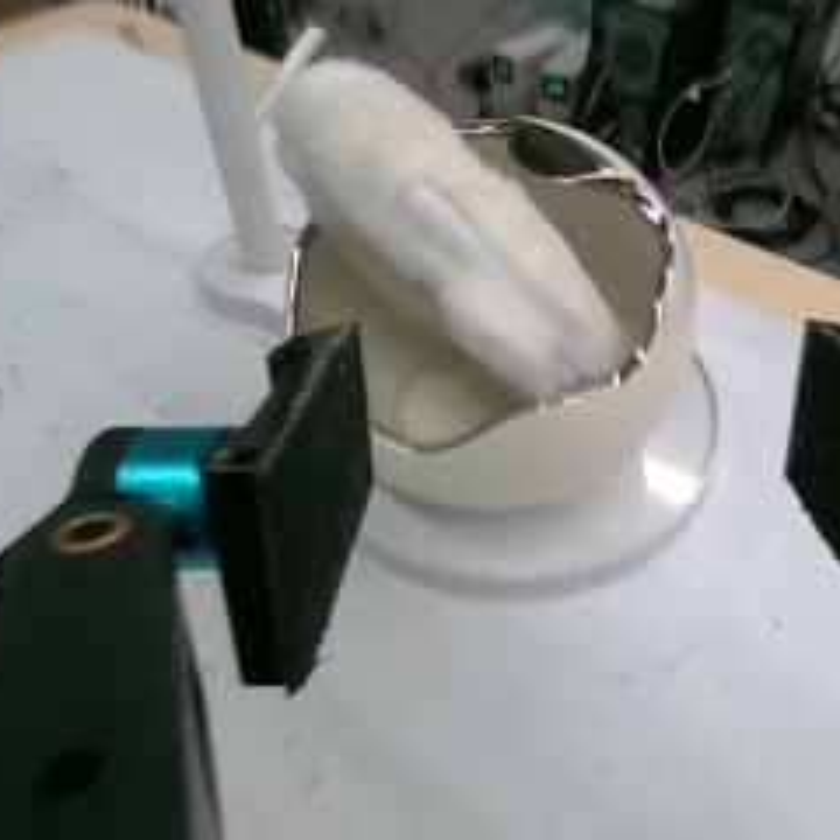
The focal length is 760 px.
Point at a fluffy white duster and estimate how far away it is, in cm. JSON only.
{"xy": [369, 145], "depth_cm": 17.9}
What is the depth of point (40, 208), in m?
0.41
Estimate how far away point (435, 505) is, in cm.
27.2
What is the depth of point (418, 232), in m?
0.18
